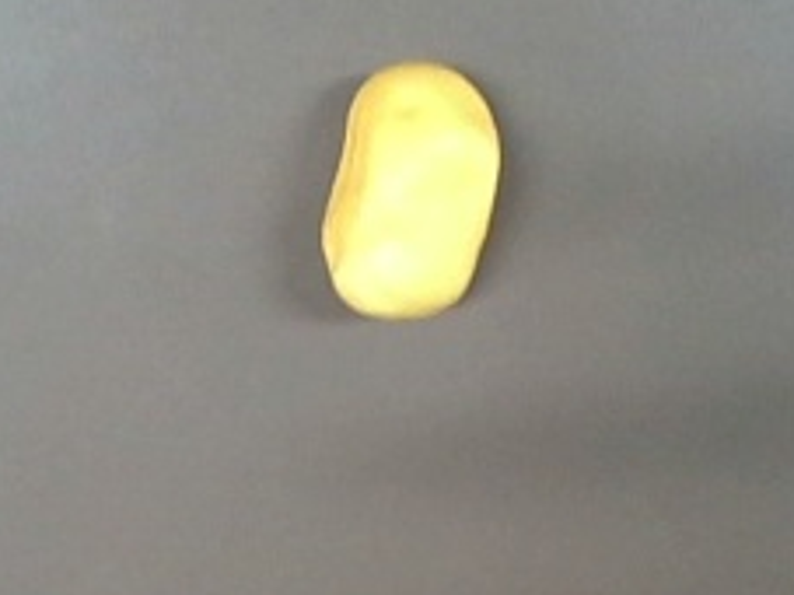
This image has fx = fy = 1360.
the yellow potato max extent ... 9 cm
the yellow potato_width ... 6 cm
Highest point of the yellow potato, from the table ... 4 cm
